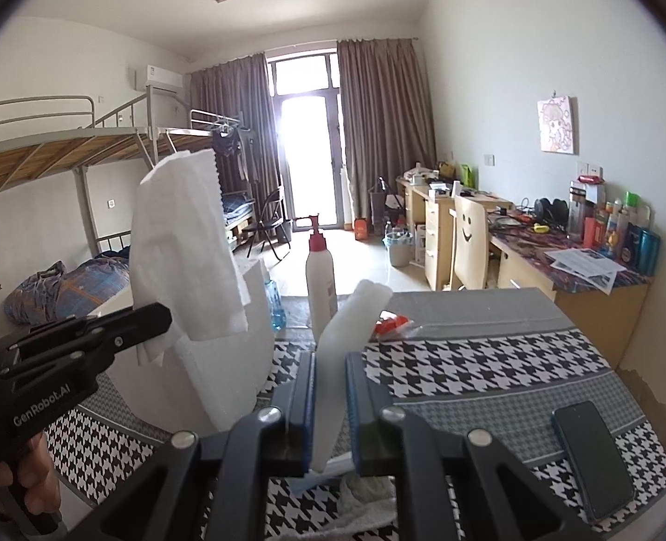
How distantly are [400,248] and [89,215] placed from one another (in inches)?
114.89

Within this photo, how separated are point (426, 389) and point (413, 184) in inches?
99.91

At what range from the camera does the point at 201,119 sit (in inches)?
92.41

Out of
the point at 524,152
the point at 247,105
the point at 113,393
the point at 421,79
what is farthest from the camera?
the point at 247,105

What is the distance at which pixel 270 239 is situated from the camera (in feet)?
11.328

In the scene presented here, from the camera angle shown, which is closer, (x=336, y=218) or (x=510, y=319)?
(x=510, y=319)

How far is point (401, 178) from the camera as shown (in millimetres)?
3106

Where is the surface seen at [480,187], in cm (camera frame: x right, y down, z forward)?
(125.4, -71.9, 212.8)

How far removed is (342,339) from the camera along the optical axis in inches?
5.08

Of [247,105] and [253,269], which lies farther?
[247,105]

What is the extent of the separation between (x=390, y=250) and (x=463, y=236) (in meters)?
1.405

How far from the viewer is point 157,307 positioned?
0.443ft

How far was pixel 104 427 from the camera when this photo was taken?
0.828 ft

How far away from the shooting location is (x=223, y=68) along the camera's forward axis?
306.7cm

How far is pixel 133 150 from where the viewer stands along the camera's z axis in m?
2.014

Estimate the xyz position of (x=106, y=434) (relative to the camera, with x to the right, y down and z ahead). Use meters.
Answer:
(-0.307, 0.215, 0.241)

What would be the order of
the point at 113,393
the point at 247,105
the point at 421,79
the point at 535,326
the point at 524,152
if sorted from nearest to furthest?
the point at 113,393 < the point at 535,326 < the point at 524,152 < the point at 421,79 < the point at 247,105

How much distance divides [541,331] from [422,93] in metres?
3.694

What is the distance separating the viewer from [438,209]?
1703 mm

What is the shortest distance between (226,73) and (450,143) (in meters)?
3.104

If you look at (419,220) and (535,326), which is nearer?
(535,326)

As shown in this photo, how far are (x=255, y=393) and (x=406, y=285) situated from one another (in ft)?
6.797

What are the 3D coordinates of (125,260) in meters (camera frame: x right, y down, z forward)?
(-1.426, -0.089, 1.583)
